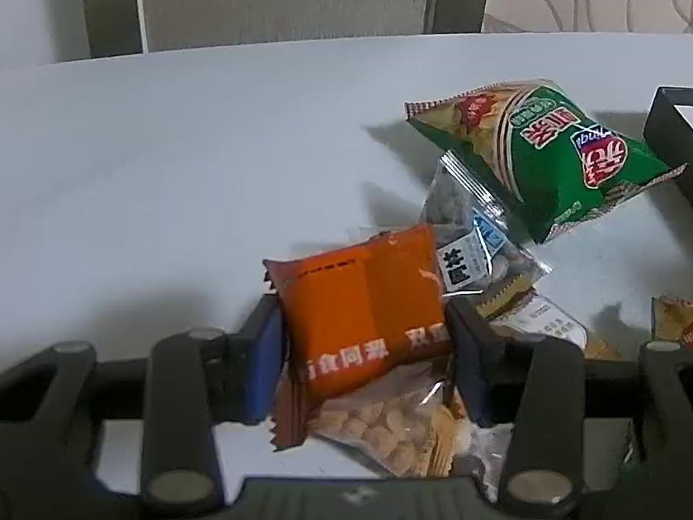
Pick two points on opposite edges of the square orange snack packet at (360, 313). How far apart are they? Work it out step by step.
Actual size ≈ 3.4 cm
Opposite edges: (288, 331), (440, 295)
Apparent size = √((440 - 288)² + (331 - 295)²) = 156 px
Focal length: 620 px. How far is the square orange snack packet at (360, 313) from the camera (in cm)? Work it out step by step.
Distance = focal length · actual size / apparent size = 620 · 3.4 / 156 = 13.5 cm
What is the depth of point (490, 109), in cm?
31.9
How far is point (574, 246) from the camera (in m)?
0.315
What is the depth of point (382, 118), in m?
0.395
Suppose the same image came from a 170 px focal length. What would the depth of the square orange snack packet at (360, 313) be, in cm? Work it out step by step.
Distance = focal length · actual size / apparent size = 170 · 3.4 / 156 = 3.7 cm
